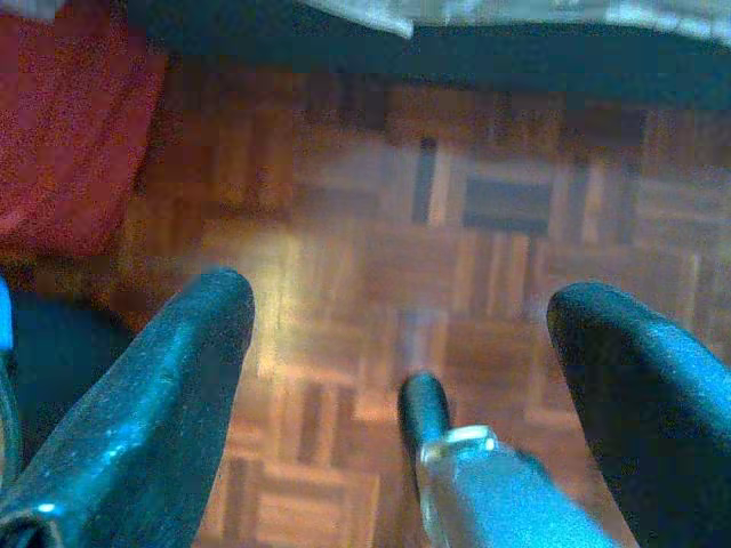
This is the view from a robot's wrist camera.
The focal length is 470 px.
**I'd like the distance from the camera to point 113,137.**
59.5 cm.

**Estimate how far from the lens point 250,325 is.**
10.3 cm.

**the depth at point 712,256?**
70.5 cm.

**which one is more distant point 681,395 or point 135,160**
Point 135,160.

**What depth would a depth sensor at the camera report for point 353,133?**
69.2 cm.

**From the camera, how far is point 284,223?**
68.9 cm.

